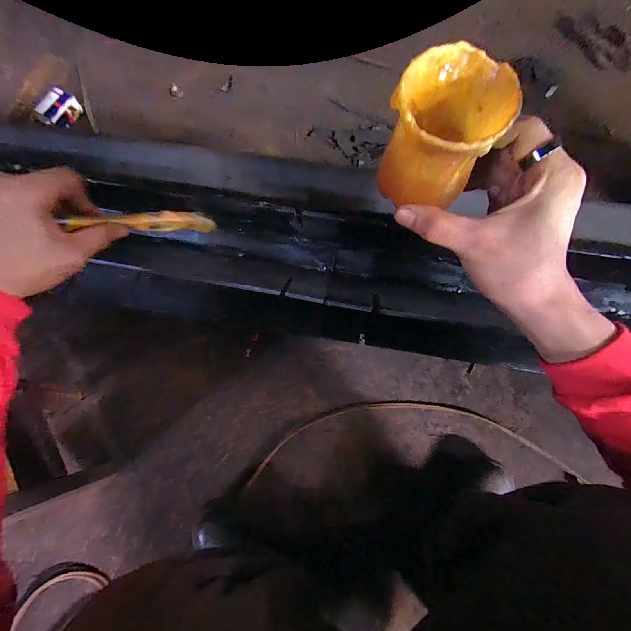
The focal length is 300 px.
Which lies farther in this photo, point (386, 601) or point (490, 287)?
point (386, 601)

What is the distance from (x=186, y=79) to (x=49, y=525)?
3.325 feet

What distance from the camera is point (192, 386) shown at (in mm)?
588

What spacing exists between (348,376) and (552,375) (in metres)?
0.388

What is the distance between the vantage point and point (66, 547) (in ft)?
1.639

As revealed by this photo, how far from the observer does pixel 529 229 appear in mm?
179

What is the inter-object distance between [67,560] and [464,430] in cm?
72.6

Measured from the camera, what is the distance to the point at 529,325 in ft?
0.682

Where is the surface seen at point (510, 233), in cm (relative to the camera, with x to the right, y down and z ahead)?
(12.0, -5.1, 18.2)

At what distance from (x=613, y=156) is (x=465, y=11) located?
52.7 centimetres

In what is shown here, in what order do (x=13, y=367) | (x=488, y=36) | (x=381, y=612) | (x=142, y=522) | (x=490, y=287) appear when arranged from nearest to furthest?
(x=490, y=287) < (x=13, y=367) < (x=381, y=612) < (x=142, y=522) < (x=488, y=36)

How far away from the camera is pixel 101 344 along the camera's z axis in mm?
584

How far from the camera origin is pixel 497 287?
195 millimetres

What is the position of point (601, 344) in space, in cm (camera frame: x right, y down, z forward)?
(18.3, 1.8, 18.8)

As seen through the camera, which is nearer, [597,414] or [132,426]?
[597,414]

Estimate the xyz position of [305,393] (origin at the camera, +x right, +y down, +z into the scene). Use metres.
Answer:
(-0.019, 0.152, 0.580)

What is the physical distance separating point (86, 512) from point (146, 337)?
319mm

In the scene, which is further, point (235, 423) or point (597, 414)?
point (235, 423)

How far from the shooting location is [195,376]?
59.1 cm

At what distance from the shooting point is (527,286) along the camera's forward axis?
0.609ft

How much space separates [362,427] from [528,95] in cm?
94.6

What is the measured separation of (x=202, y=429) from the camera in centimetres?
57.4

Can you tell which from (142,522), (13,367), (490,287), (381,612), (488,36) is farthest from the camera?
(488,36)
